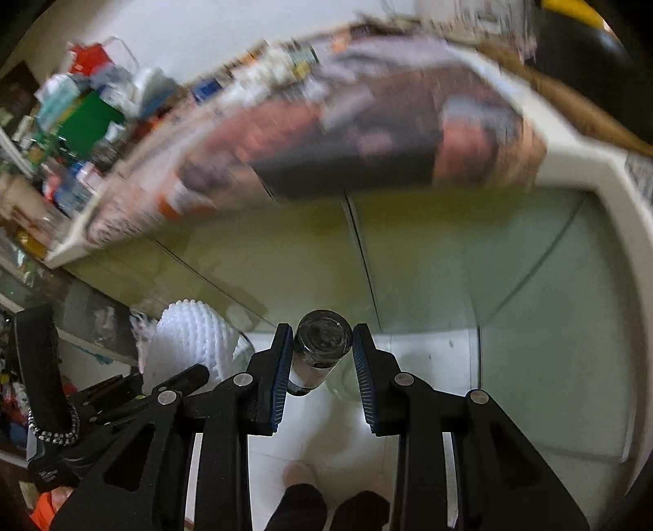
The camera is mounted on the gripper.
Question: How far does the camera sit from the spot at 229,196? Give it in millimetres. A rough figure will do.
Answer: 218 mm

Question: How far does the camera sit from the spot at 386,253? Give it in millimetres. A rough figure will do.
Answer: 329 mm

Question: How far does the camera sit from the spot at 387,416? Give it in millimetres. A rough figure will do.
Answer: 64 mm

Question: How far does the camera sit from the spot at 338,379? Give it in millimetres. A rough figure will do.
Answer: 767 mm

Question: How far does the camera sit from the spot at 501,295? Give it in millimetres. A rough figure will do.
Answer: 436 mm

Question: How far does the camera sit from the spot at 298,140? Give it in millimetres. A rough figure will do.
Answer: 203 mm

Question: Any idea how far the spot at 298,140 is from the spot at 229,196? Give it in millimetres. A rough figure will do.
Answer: 82 mm

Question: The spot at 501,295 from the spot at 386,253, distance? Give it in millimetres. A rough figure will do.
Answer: 330 mm

